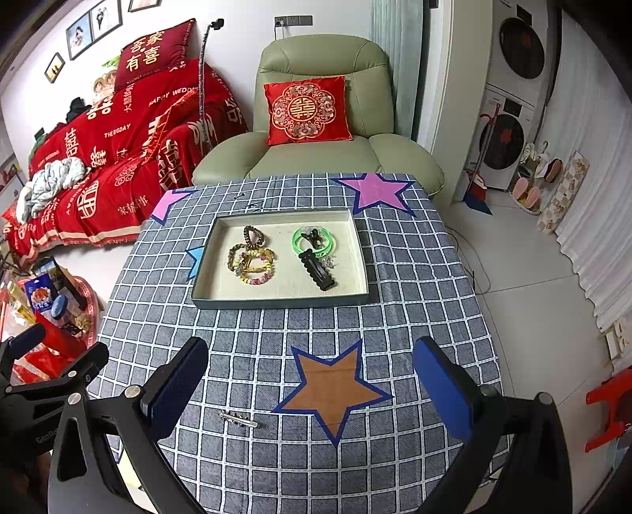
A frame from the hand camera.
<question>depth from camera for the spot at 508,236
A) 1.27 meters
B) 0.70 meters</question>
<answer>A)</answer>
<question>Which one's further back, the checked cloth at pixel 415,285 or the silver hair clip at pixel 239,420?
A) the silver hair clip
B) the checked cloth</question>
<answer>B)</answer>
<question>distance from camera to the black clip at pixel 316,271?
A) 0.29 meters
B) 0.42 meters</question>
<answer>B)</answer>
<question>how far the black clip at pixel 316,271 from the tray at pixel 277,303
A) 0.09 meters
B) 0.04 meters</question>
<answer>A)</answer>
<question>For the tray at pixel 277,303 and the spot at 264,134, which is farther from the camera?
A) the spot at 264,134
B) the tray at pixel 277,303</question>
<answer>A)</answer>
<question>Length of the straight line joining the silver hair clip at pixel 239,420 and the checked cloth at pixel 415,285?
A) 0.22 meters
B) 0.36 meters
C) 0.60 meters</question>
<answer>B)</answer>
